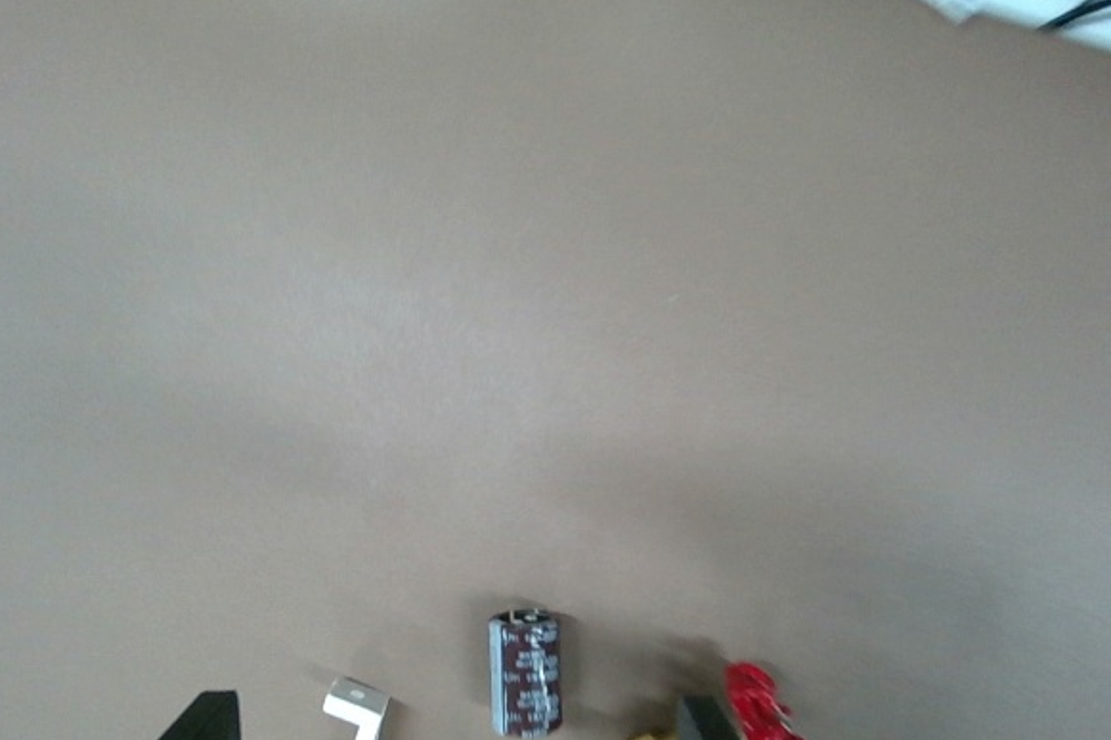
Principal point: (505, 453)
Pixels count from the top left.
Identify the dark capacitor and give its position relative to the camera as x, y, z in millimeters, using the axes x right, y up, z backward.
(10, -88, -300)
